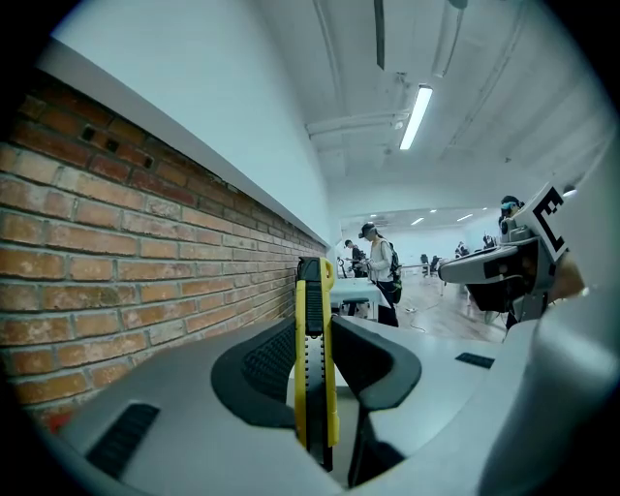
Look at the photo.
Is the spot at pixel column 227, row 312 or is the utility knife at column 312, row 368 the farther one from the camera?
spot at pixel column 227, row 312
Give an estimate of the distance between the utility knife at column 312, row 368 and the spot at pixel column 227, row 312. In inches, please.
22.0
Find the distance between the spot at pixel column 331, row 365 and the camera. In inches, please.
3.3
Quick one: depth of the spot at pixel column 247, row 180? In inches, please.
20.1
